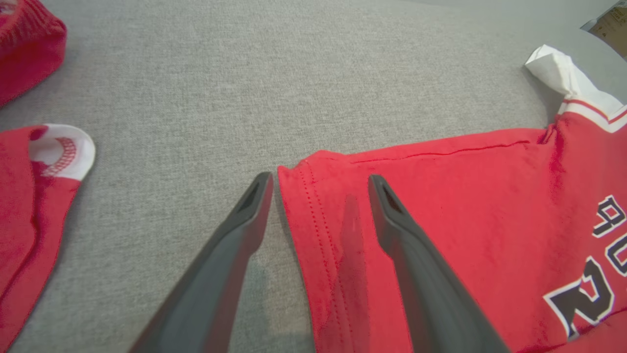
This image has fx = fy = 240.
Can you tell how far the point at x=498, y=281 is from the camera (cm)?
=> roughly 12.9 cm
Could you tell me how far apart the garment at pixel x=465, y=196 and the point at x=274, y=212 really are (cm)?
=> roughly 11.9 cm
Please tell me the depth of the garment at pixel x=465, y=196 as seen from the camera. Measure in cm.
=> roughly 14.9 cm
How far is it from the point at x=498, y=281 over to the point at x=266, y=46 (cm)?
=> roughly 20.4 cm
